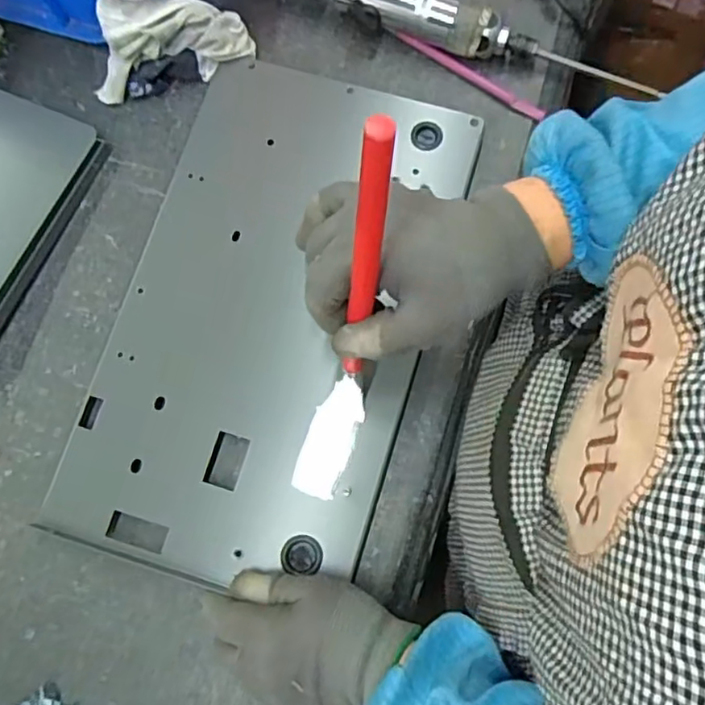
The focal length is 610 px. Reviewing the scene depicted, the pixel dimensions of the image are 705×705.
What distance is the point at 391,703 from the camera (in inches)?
13.29

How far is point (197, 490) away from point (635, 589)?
0.35m

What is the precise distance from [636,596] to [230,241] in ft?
1.32

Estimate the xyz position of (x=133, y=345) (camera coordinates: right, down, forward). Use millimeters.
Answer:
(-175, -6, 491)

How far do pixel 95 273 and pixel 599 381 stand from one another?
1.390 feet

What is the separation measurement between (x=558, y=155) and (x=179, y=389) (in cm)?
32.1

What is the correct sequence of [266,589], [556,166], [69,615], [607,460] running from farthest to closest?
[69,615], [266,589], [556,166], [607,460]

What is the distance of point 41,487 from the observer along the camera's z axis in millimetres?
487

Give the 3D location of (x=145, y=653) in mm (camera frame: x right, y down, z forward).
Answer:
(-153, 222, 454)

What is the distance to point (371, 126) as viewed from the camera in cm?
21.7

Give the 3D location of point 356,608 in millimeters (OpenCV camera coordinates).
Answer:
(3, 168, 400)

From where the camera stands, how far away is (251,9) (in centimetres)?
57.1

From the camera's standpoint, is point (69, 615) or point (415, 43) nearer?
point (69, 615)

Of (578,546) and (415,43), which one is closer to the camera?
(578,546)

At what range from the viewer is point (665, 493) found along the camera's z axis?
0.607 feet

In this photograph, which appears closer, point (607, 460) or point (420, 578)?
point (607, 460)

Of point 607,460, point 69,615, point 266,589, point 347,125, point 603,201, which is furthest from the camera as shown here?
point 347,125

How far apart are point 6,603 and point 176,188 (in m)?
0.35

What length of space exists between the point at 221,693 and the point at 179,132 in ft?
1.50

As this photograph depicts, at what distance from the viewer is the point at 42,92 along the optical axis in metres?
0.57

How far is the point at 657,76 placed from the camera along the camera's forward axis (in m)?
1.03

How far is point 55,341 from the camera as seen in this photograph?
513 mm

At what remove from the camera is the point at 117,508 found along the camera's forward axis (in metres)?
0.46
